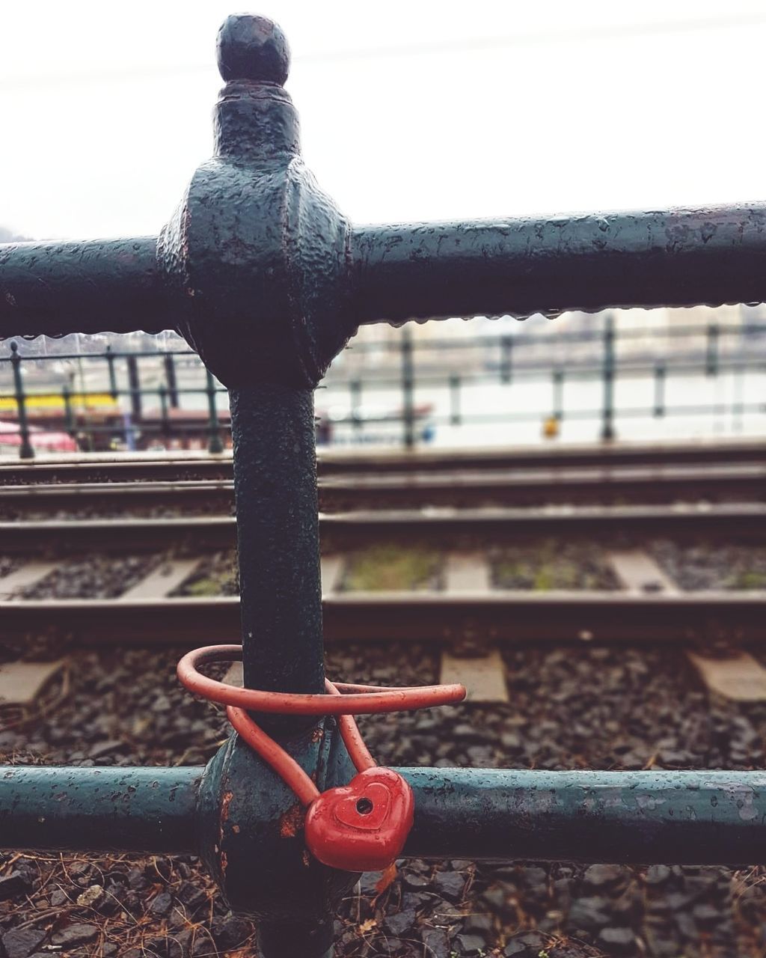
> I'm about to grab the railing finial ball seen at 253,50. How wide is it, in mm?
Best guess: 46 mm.
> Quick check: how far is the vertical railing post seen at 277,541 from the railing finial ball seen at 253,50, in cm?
Roughly 28.5 cm.
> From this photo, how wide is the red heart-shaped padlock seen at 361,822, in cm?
I'd say 6.8 cm.
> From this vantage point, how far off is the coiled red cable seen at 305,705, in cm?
I'd say 68.1 cm.
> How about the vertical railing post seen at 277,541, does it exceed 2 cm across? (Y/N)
Y.
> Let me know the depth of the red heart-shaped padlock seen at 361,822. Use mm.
Estimated at 658 mm.
